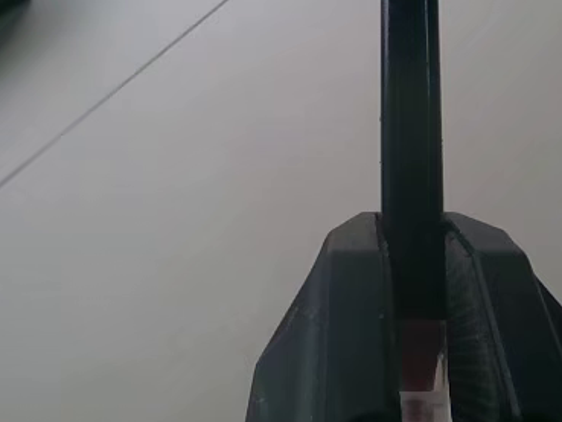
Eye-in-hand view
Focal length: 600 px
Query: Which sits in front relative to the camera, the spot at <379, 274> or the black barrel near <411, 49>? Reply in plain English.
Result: The spot at <379, 274> is closer to the camera.
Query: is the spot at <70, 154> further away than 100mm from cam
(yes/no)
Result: Yes
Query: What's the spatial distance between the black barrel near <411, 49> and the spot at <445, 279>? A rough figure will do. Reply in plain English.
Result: 37mm
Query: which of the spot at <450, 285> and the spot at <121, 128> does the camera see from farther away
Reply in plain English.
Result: That's the spot at <121, 128>.
